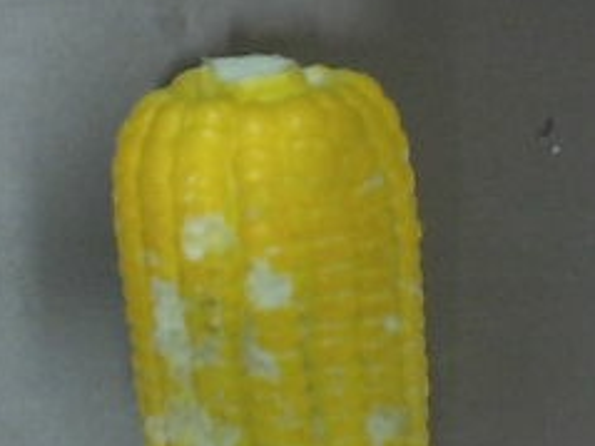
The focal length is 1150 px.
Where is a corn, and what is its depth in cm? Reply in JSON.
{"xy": [265, 210], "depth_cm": 17.1}
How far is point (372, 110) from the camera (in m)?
0.182
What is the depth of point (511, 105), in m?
0.213
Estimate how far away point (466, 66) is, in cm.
21.1
